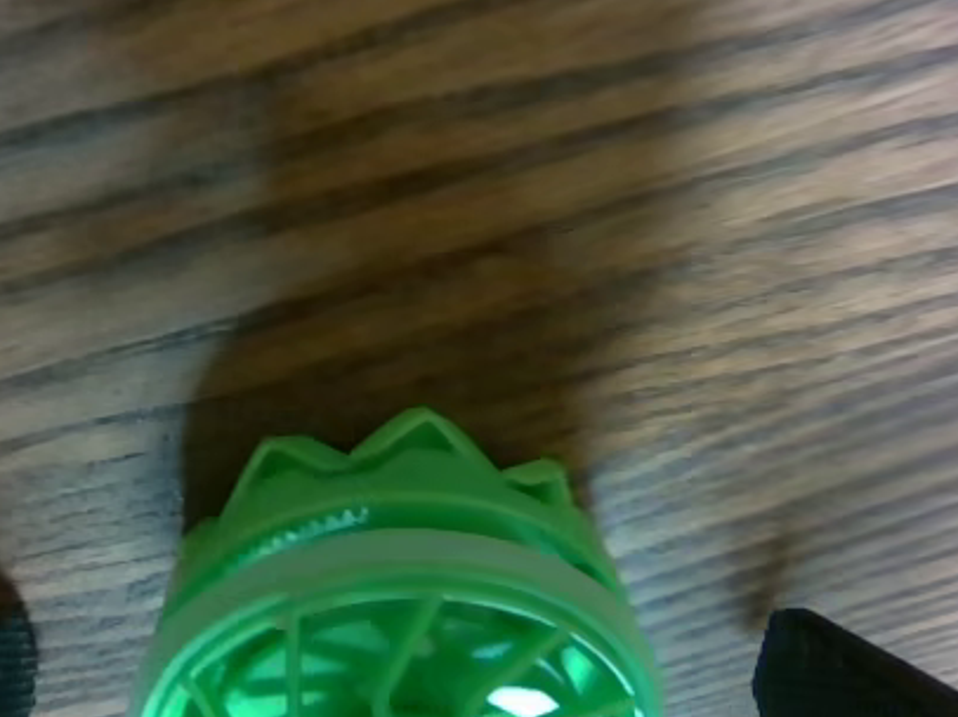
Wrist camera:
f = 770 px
How far do the arm's fingertips sit from the green toy? Tell me briefly.
Answer:
Straight-line range from the fingertips to the green toy: 1.2 in.
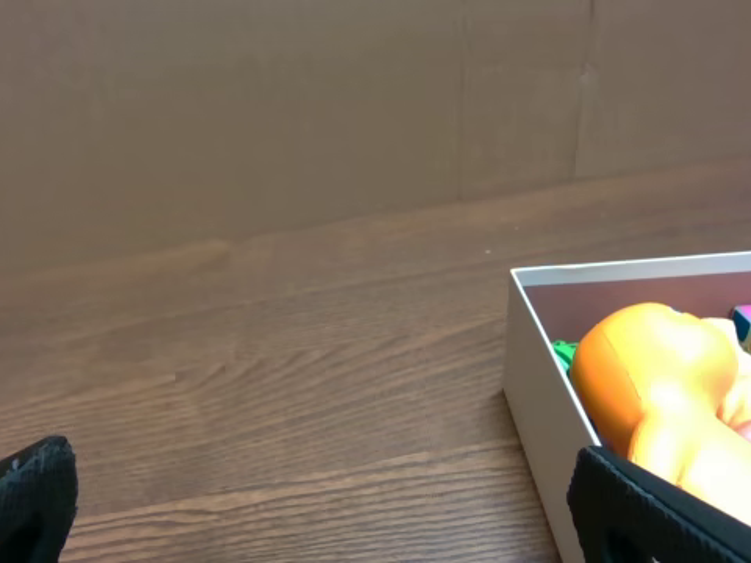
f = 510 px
How far do the arm's fingertips sit from the orange toy? Tell me briefly.
Answer:
Straight-line range from the fingertips to the orange toy: 7.7 in.
